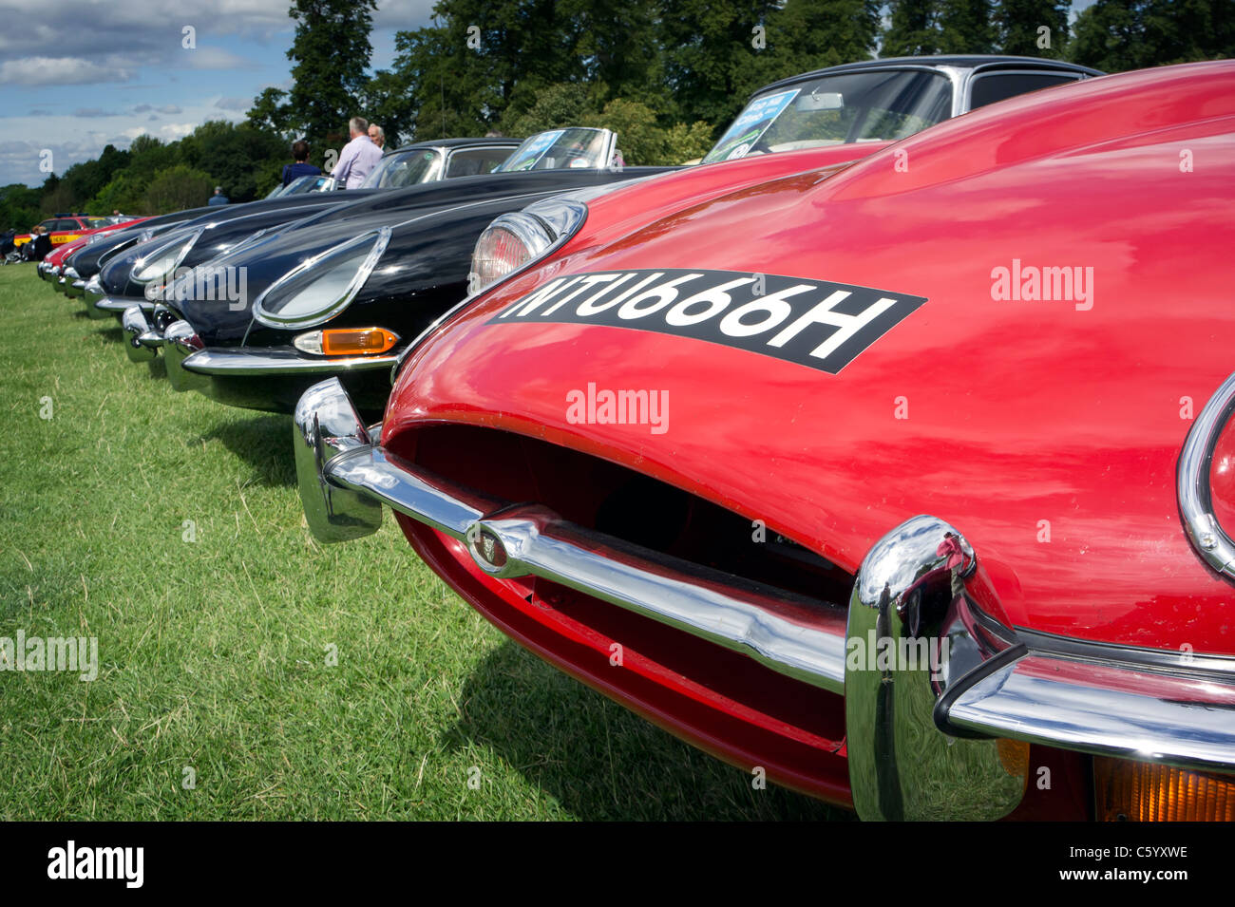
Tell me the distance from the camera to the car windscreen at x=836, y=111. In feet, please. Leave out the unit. 12.3
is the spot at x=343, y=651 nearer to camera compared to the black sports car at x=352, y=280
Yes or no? Yes
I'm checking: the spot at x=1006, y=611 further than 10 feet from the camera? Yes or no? No
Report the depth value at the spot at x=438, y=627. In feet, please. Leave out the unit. 9.5
